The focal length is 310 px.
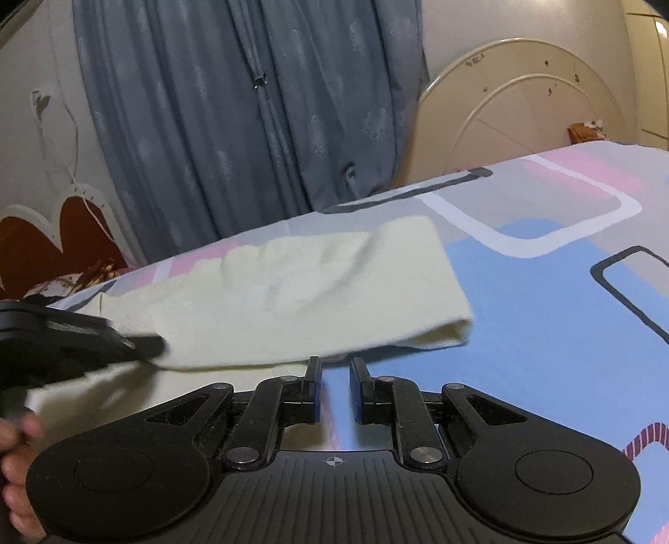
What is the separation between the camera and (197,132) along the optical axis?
97.3cm

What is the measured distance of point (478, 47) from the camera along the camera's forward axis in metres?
0.970

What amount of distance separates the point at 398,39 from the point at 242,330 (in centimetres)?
117.6

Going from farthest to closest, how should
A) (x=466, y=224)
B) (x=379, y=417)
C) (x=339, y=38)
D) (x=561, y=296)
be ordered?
(x=339, y=38)
(x=466, y=224)
(x=561, y=296)
(x=379, y=417)

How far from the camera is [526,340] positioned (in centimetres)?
16.1

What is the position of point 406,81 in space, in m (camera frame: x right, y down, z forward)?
(0.266, -0.763, 0.938)

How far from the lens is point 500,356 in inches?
6.20

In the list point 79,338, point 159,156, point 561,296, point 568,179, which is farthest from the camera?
point 159,156

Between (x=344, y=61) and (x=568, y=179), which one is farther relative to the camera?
(x=344, y=61)

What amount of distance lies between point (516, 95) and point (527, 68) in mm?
187

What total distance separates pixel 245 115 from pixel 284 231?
3.030ft

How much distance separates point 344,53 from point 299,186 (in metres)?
0.558

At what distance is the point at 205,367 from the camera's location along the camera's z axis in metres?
0.171

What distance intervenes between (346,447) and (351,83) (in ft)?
3.830

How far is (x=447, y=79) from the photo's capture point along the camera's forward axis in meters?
1.032

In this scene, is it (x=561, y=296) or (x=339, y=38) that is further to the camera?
(x=339, y=38)

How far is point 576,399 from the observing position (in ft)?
0.392

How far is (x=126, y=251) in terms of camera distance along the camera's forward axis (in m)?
1.179

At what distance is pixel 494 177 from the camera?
37.0 cm

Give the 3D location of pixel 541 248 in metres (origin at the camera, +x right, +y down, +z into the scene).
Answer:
(0.179, -0.035, 0.225)

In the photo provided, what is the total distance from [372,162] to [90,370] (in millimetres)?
1120

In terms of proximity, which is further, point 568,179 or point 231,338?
point 568,179

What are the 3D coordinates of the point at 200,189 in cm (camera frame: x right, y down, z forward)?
(-51.9, -38.9, 108.9)
